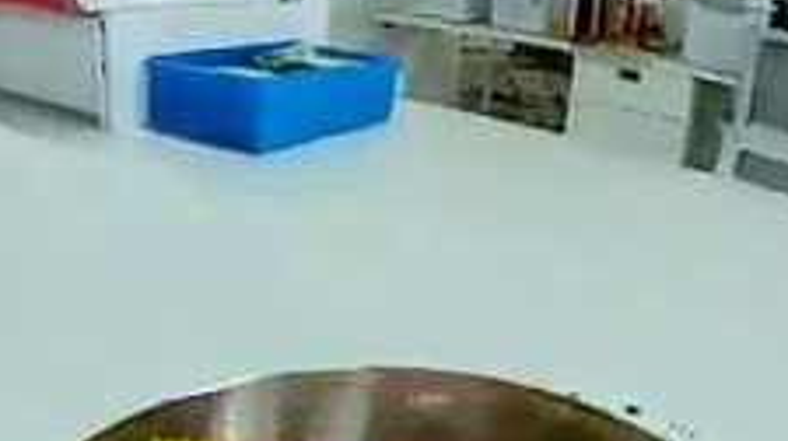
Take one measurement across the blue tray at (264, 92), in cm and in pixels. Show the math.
Real span ≈ 31.4 cm
Opposite edges: (145, 98), (394, 98)
Span in the image = 394 − 145 = 249 px
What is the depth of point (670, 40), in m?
2.071
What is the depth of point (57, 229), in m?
0.571
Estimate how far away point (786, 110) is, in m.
1.805
